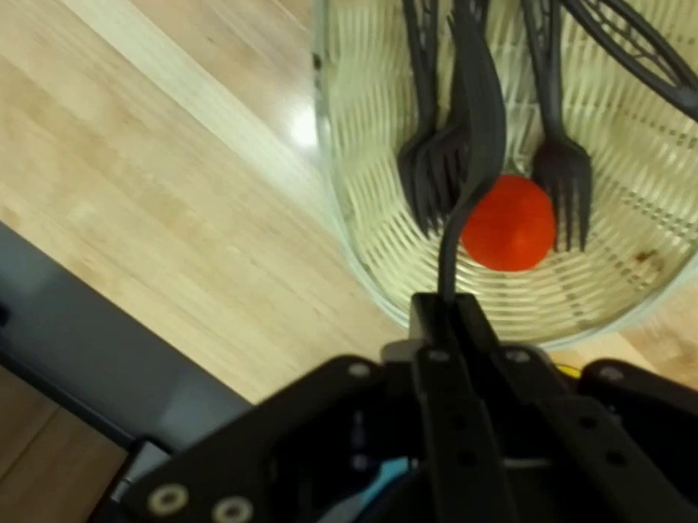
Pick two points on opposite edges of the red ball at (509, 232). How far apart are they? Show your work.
Real span ≈ 4.3 cm
Edge pixels: (483, 266), (543, 191)
Span in the image = sqrt((543 - 483)^2 + (266 - 191)^2) = 96 px
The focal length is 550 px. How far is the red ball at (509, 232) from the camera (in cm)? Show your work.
Depth = focal length * real span / span in the image = 550 * 4.3 / 96 = 24.6 cm
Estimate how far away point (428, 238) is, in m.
0.270
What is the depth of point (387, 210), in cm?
26.5
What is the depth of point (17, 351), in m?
2.272
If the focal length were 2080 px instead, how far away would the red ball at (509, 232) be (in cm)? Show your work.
Depth = focal length * real span / span in the image = 2080 * 4.3 / 96 = 93.2 cm
